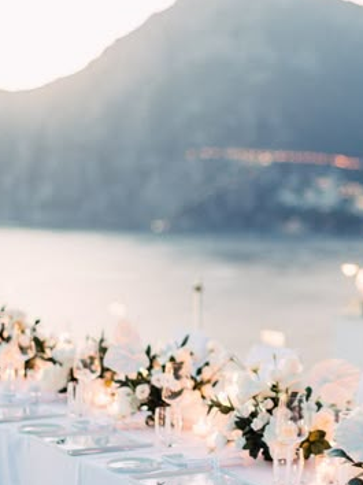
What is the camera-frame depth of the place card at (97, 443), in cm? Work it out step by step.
Edge pixels: (58, 447), (149, 442)
Actual size parallel to the image plane ≈ 29.9 cm
Size in the image = √((149 - 58)² + (447 - 442)²) = 91 px
Focal length ≈ 1150 px
Distance from the camera = focal length · actual size / size in the image = 1150 · 29.9 / 91 = 377.9 cm
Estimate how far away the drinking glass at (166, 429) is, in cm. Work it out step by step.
Edge pixels: (168, 405), (168, 448)
Actual size parallel to the image plane ≈ 14.4 cm
Size in the image = 448 - 405 = 43 px
Distance from the camera = focal length · actual size / size in the image = 1150 · 14.4 / 43 = 385.1 cm
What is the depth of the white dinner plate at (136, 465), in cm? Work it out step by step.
Edge pixels: (107, 467), (158, 462)
Actual size parallel to the image plane ≈ 15.3 cm
Size in the image = √((158 - 107)² + (467 - 462)²) = 51 px
Distance from the camera = focal length · actual size / size in the image = 1150 · 15.3 / 51 = 345.0 cm
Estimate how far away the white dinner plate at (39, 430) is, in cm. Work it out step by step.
Edge pixels: (19, 430), (65, 430)
Actual size parallel to the image plane ≈ 15.9 cm
Size in the image = 65 - 19 = 46 px
Distance from the camera = focal length · actual size / size in the image = 1150 · 15.9 / 46 = 397.5 cm
